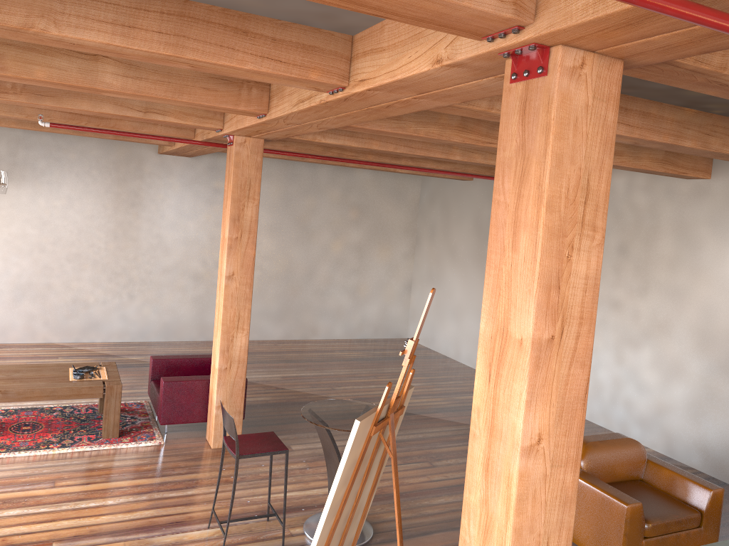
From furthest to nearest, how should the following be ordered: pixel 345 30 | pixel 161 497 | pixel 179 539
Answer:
pixel 161 497
pixel 179 539
pixel 345 30

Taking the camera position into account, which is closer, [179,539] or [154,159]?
[179,539]

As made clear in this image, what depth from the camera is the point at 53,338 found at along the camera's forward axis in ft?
32.0

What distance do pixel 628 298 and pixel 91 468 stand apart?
6.17 meters

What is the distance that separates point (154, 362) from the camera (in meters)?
7.09

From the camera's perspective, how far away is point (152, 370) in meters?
7.09

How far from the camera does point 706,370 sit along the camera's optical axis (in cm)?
673

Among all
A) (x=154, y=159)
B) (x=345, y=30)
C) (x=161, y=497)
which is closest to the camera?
(x=345, y=30)

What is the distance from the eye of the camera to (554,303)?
7.08ft

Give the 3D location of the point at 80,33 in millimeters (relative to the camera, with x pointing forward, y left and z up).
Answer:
(2776, 1249, 926)

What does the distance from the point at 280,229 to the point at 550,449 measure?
9290 mm

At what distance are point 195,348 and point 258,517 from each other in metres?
5.87

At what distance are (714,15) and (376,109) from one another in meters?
2.37

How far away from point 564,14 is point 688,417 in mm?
6347

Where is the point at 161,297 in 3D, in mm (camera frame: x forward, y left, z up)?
(10417, 3345, -887)

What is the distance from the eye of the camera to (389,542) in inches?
187

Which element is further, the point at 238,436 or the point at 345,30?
the point at 238,436

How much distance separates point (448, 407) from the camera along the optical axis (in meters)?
8.24

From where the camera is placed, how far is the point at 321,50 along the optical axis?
3.26 m

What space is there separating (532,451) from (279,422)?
5337 mm

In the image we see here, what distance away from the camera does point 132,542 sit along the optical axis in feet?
14.6

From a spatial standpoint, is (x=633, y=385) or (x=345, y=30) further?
(x=633, y=385)

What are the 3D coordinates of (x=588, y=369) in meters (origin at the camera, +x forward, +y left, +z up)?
(2.25, -0.80, -0.45)
